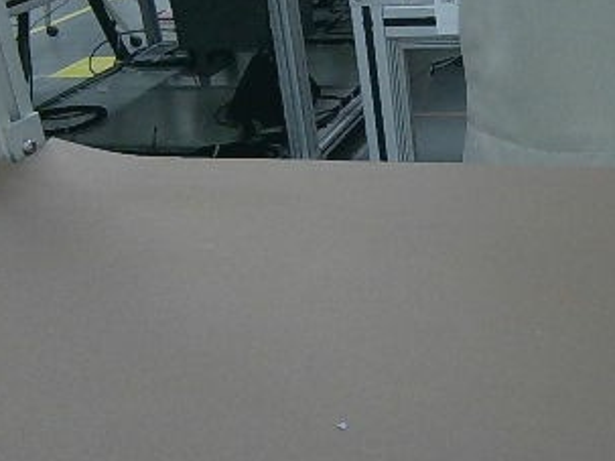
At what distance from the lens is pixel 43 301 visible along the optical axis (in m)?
0.41

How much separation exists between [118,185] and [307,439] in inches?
9.49

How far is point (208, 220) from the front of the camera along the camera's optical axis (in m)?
0.46

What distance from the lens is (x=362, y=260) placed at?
0.40 meters

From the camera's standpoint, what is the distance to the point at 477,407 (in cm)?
30.2

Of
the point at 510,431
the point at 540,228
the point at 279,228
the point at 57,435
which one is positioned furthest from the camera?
the point at 279,228

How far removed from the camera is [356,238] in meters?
0.41

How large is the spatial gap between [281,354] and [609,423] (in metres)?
0.12

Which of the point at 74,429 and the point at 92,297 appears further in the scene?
the point at 92,297

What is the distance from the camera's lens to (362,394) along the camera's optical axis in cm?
31.9

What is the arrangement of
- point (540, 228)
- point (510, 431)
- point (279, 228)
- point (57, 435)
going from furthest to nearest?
point (279, 228) → point (540, 228) → point (57, 435) → point (510, 431)

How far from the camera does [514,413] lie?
11.66 inches

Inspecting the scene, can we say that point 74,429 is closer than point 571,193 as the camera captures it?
Yes

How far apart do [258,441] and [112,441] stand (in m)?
0.04

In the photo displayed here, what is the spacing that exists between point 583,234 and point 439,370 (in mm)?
99

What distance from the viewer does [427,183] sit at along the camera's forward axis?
0.45 metres

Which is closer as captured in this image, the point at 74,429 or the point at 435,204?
the point at 74,429

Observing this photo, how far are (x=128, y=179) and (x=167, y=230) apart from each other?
72mm

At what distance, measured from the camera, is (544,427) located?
0.944ft

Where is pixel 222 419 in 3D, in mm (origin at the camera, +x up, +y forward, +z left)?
(-58, 321, 25)

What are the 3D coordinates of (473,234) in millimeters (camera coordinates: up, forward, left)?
(-2, 398, -66)

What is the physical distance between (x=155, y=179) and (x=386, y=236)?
0.14 metres

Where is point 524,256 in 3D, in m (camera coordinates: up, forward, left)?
(-0.011, 0.376, -0.082)
